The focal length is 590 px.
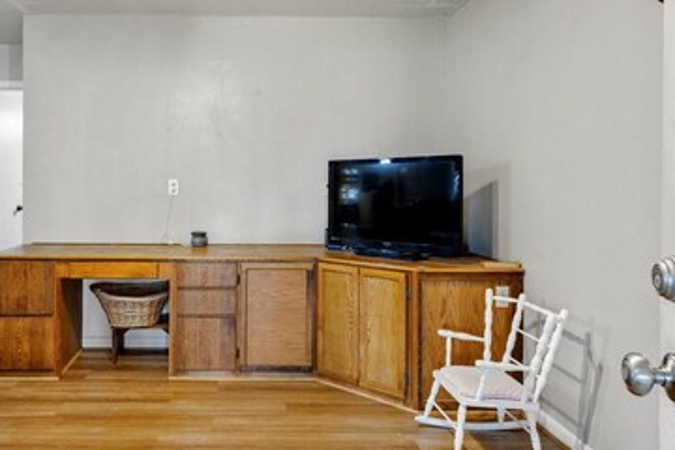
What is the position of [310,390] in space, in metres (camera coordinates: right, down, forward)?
(-0.18, 0.98, 3.59)

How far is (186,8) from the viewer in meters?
3.97

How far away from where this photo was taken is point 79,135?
13.4ft

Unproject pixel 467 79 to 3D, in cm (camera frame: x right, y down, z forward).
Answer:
(83, -96, 405)

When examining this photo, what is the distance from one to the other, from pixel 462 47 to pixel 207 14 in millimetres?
1800

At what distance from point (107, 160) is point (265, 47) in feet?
4.68

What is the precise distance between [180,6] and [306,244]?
6.31 ft

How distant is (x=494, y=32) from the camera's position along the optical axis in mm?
3703

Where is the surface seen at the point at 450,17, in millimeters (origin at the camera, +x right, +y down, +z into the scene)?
(792, -1496, 4374)

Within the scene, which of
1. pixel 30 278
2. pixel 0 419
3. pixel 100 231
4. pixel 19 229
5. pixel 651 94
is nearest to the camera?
pixel 651 94

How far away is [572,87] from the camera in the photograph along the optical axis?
2.90 metres

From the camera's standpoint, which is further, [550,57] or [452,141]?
[452,141]

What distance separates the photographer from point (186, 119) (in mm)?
4224

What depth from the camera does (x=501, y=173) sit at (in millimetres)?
3606

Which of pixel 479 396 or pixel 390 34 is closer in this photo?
pixel 479 396

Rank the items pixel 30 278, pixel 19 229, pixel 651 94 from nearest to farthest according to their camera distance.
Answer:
pixel 651 94 → pixel 30 278 → pixel 19 229

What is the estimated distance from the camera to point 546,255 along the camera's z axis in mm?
3176

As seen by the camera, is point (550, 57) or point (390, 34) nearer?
point (550, 57)

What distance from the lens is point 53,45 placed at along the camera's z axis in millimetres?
4000

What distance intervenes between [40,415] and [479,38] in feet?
11.2

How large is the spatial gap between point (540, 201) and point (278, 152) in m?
1.89

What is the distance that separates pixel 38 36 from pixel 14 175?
194 centimetres

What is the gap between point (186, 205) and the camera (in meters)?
4.27
